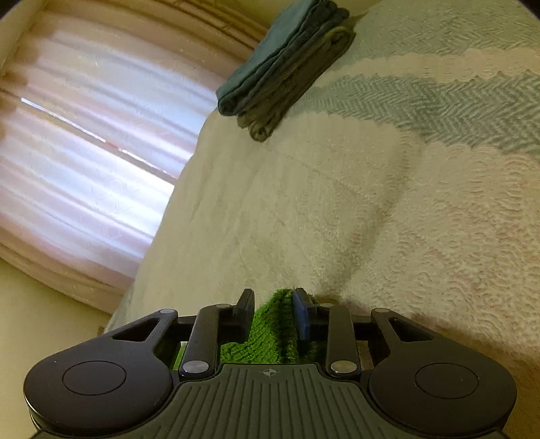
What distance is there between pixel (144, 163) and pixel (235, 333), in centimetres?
176.9 cm
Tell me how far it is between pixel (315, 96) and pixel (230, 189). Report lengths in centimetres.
21.6 cm
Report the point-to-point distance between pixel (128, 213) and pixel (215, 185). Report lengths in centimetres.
148.1 cm
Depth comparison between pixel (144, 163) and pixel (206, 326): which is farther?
pixel (144, 163)
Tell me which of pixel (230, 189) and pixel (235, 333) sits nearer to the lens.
pixel (235, 333)
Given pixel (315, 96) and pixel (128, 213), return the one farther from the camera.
pixel (128, 213)
